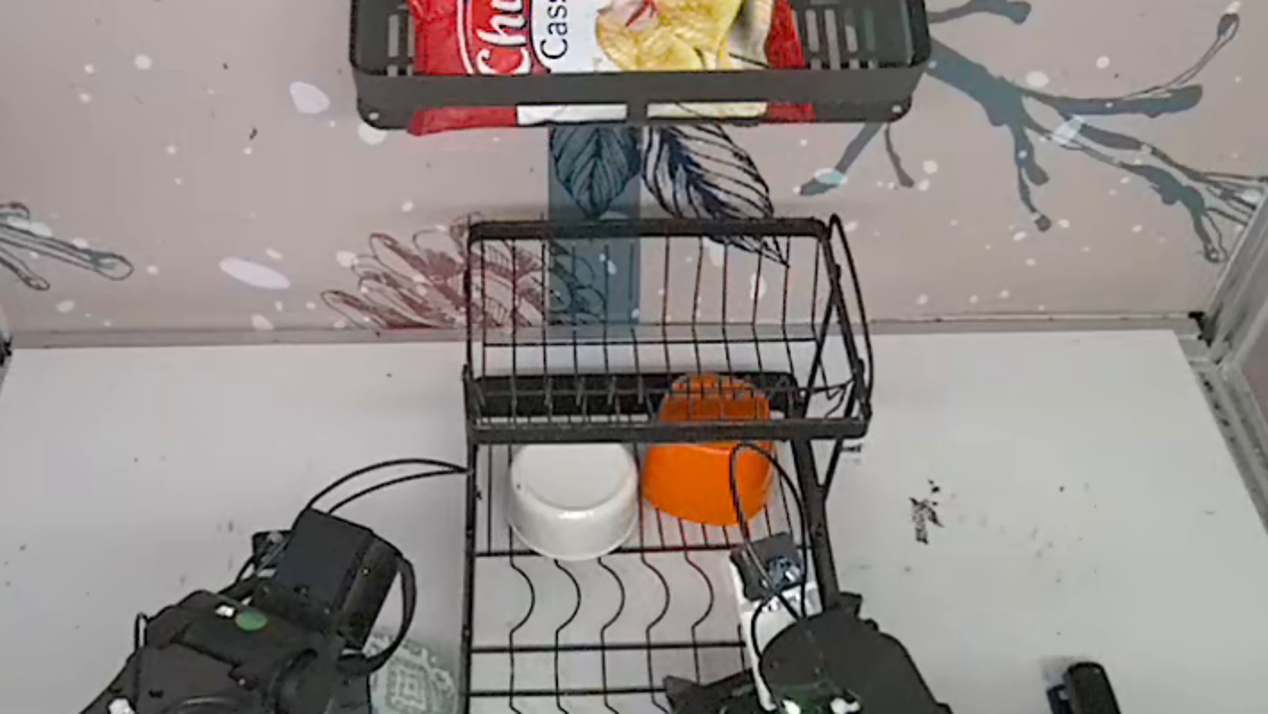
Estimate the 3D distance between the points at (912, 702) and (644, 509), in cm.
47.6
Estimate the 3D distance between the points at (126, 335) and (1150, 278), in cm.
98.2
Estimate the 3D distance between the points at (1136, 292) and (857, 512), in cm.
38.7
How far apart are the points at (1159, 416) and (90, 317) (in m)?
1.006
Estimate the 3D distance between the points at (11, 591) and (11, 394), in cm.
23.6
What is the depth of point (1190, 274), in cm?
122.9
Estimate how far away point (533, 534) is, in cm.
103.8
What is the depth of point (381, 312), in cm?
126.4
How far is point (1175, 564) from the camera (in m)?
1.068
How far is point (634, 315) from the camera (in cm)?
124.2
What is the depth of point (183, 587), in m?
1.061
